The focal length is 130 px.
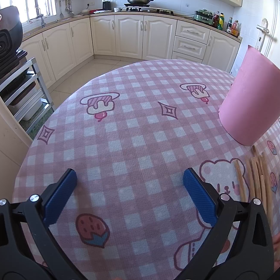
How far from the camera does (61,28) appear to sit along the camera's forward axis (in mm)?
870

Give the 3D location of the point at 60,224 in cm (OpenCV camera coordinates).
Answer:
(-6.5, 7.3, 8.0)

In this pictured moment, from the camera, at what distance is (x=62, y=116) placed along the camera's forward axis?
0.473 ft

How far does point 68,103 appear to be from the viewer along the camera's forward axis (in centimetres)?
15.8

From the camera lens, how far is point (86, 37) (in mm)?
1339

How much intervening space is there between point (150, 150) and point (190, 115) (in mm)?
74

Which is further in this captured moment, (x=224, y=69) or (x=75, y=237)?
(x=224, y=69)

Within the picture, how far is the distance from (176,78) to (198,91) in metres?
0.04

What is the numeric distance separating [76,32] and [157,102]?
1799mm

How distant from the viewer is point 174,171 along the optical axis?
117mm

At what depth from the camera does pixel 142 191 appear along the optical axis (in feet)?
0.34

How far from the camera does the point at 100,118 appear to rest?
146mm

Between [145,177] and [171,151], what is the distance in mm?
37

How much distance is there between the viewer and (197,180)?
0.294 feet

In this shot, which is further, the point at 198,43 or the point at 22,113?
the point at 198,43

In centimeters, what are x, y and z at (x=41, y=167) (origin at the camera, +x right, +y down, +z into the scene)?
(-9.9, 2.9, 10.6)

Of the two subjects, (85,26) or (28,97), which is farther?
(85,26)
